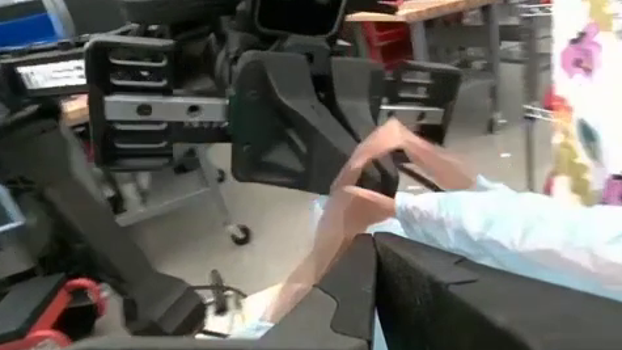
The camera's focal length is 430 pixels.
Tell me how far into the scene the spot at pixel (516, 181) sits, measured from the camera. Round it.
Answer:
8 feet
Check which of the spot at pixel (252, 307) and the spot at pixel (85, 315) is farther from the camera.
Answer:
The spot at pixel (85, 315)
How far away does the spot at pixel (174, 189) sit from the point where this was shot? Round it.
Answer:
10 feet
